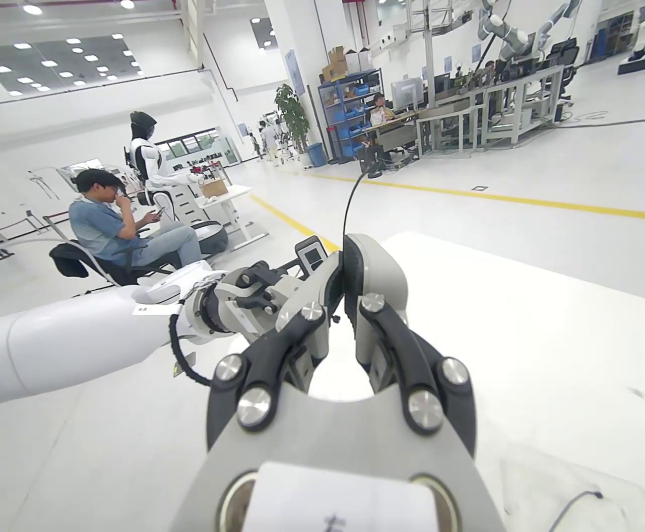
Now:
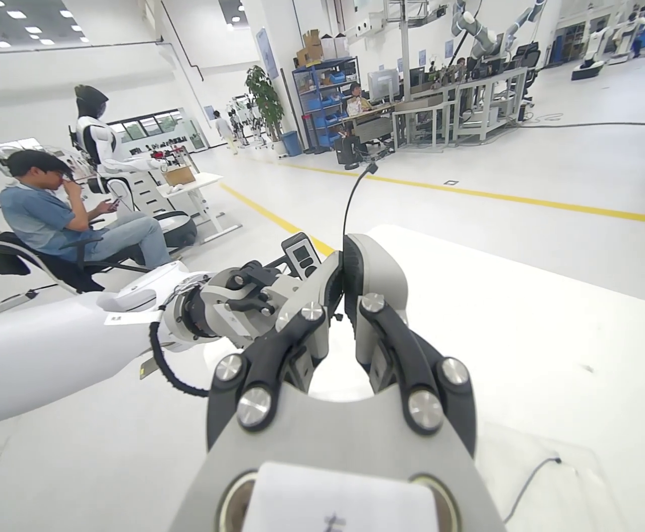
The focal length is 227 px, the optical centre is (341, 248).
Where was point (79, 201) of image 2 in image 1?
[129, 212]
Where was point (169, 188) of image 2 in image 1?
[204, 200]
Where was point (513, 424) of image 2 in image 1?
[545, 450]
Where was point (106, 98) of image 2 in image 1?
[154, 122]
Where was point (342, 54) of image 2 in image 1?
[366, 67]
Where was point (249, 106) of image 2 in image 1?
[277, 121]
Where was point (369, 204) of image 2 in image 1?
[392, 212]
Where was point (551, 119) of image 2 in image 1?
[593, 117]
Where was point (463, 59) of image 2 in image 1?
[492, 62]
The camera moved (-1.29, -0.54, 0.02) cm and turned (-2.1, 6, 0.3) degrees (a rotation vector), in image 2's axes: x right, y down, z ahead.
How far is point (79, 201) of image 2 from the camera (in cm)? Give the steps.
In image 1: (129, 212)
Lens distortion: small
Without the rotation = (129, 212) rotated by (2.1, -6, -0.3) degrees = (77, 200)
Disparity in x = 77 - 79 = -2 px, too small to triangulate
Estimated depth ≈ 156.3 cm
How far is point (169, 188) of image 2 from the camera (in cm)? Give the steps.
In image 1: (204, 200)
Lens distortion: small
Without the rotation = (204, 200) rotated by (2.1, -6, -0.3) degrees = (167, 188)
Disparity in x = 167 - 169 = -2 px, too small to triangulate
Estimated depth ≈ 241.9 cm
